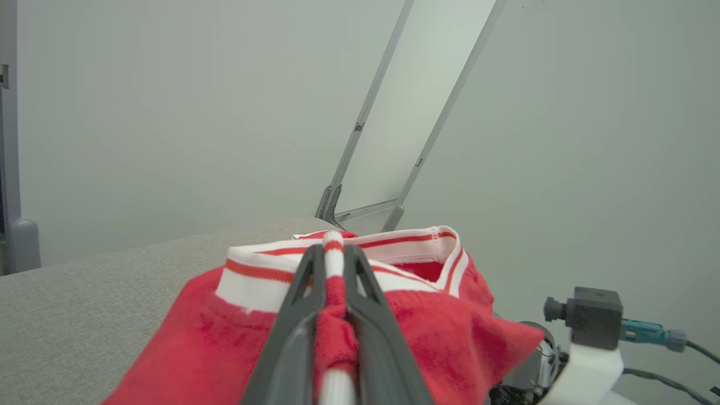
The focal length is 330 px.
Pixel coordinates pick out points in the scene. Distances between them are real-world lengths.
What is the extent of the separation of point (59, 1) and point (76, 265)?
0.39m

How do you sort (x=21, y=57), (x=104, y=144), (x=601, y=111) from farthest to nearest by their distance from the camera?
(x=601, y=111), (x=104, y=144), (x=21, y=57)

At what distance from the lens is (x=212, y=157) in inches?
31.58

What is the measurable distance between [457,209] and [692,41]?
73.7 cm

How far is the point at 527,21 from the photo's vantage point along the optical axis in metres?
1.07

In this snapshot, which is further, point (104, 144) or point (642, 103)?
point (642, 103)

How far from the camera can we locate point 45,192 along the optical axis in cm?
54.0

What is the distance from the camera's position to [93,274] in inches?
13.62

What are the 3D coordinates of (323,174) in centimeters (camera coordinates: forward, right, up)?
(123.7, -13.7, 10.5)

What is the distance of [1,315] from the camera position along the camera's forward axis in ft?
0.84

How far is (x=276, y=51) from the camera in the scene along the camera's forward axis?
0.81 m

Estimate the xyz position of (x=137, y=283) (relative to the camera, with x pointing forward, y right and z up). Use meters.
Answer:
(0.353, -0.257, -0.093)

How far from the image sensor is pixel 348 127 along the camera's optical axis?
1215mm

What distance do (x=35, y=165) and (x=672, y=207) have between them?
54.91 inches

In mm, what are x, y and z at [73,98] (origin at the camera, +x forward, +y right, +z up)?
(516, -476, 175)

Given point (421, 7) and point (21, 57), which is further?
point (421, 7)

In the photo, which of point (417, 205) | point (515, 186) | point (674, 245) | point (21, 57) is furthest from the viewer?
point (417, 205)

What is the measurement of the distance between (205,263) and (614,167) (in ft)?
3.52

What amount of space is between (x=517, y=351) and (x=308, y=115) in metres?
0.97

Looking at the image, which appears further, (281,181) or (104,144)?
(281,181)

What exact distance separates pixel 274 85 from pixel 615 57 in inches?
36.51

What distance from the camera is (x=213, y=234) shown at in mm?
517

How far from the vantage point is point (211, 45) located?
0.67m
